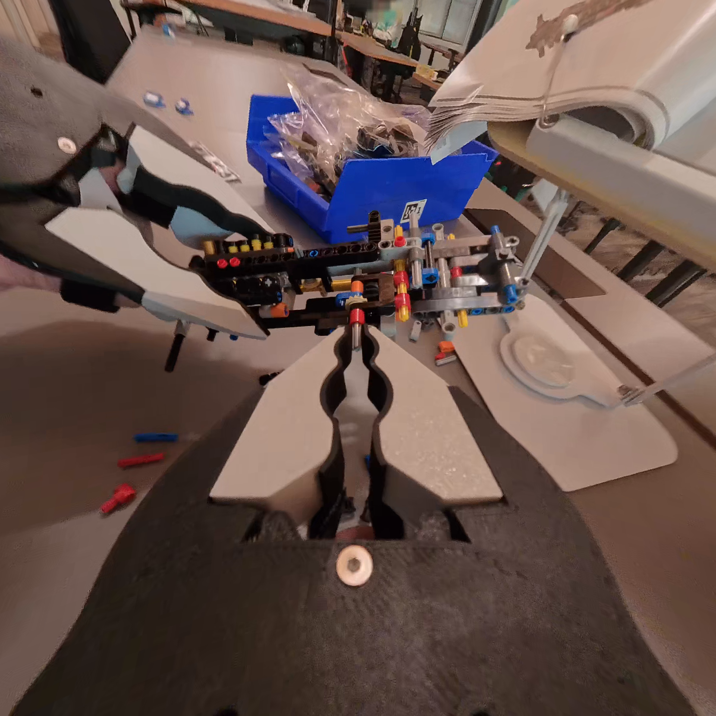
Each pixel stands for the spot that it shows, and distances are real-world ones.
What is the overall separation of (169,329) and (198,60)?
117.5 cm

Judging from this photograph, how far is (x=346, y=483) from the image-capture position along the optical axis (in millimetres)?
200

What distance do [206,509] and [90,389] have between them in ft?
0.703

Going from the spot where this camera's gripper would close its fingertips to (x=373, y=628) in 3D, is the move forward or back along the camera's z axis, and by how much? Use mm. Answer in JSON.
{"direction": "back", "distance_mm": 110}

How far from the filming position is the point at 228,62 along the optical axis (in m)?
1.000

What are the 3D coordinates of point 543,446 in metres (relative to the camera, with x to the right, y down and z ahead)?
(0.150, 0.072, 0.243)

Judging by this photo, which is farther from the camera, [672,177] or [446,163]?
[446,163]

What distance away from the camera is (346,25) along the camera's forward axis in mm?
3873

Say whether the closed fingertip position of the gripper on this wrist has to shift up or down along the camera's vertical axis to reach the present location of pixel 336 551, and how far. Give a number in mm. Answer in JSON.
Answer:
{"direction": "down", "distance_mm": 48}

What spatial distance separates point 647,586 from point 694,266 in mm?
1916

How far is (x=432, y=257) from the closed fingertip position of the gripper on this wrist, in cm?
6.0

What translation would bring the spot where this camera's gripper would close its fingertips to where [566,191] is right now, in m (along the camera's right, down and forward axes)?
(0.145, -0.102, 0.057)

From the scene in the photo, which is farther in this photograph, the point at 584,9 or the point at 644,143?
the point at 584,9

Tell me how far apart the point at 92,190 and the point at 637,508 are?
40.6 centimetres

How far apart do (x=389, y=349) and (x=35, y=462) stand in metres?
0.219

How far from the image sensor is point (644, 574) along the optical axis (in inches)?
7.73

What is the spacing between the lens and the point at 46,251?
0.398 ft

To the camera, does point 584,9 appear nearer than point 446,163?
Yes

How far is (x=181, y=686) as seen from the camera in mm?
38

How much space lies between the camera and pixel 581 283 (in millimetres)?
447

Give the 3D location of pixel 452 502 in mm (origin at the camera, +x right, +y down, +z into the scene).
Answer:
(20, 30, 63)

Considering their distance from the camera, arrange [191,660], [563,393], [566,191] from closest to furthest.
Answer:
[191,660], [566,191], [563,393]

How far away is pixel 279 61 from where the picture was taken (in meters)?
1.201

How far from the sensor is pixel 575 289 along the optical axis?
0.429 meters

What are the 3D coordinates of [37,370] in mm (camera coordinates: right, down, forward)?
(-224, 8, 210)

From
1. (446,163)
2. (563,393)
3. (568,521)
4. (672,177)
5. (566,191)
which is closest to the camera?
(568,521)

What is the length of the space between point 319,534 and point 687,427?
36.2 centimetres
